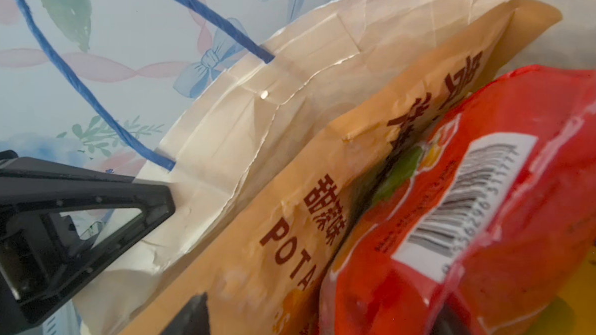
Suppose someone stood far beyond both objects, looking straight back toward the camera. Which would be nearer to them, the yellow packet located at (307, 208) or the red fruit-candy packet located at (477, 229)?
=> the yellow packet
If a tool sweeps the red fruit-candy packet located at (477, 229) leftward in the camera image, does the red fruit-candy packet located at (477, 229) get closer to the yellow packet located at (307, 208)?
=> yes
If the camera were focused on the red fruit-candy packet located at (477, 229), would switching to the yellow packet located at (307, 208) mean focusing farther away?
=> yes
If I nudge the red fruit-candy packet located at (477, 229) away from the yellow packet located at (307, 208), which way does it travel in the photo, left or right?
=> right
